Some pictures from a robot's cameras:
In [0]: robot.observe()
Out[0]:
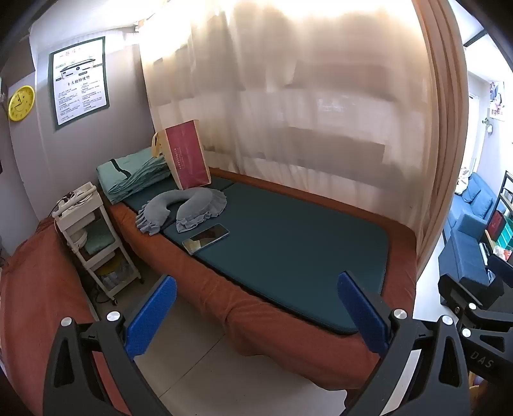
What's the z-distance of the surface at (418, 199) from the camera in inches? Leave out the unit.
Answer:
23.3
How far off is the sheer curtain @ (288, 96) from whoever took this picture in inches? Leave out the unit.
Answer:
27.9
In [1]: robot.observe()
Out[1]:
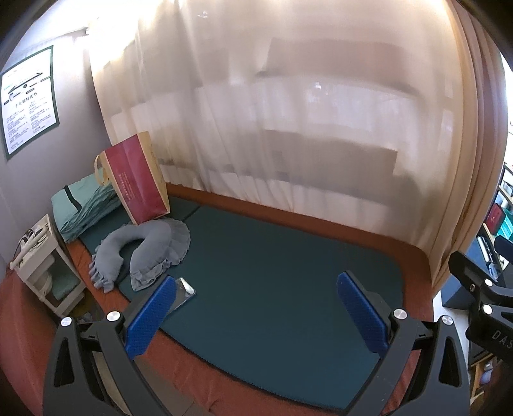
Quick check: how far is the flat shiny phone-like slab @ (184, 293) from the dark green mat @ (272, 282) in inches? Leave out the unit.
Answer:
9.6
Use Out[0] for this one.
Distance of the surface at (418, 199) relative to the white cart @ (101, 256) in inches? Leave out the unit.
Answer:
68.5
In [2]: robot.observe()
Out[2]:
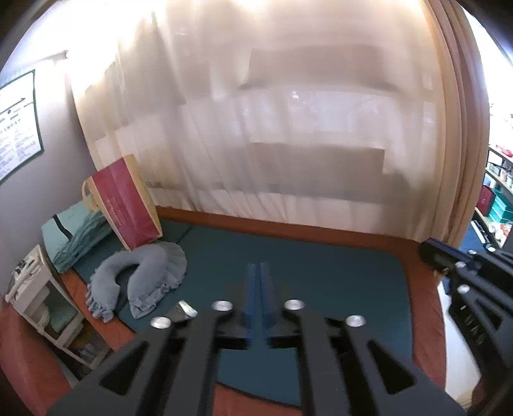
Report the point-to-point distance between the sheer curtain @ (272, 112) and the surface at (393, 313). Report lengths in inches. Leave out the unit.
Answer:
25.4
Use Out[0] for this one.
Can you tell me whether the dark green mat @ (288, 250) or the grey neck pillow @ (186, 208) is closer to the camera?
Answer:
dark green mat
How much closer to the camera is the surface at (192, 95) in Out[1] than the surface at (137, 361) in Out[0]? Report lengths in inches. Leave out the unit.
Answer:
7.3
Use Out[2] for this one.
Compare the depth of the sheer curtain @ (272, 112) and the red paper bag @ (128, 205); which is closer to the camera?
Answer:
sheer curtain
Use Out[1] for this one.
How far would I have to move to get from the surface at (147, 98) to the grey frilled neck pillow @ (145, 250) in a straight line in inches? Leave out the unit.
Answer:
27.8
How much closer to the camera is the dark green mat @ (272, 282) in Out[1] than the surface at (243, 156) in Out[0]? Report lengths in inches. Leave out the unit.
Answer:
21.9
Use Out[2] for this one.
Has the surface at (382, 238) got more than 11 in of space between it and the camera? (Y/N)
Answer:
Y.
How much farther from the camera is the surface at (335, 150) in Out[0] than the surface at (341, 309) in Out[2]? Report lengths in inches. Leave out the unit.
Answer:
12.7
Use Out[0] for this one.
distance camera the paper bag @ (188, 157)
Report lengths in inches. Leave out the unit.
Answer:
34.3
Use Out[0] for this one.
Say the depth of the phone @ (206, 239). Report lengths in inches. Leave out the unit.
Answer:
26.8
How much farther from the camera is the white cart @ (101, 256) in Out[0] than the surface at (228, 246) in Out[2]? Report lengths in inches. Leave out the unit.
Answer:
11.9
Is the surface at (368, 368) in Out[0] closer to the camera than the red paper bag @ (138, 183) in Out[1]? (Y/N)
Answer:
Y.
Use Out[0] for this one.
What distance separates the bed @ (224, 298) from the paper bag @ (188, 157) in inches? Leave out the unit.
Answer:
26.5
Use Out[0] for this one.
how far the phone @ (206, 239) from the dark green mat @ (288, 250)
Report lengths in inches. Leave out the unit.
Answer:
11.4
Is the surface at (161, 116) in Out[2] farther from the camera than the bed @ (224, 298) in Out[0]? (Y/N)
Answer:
Y.
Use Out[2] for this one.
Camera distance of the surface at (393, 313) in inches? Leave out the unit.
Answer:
14.4
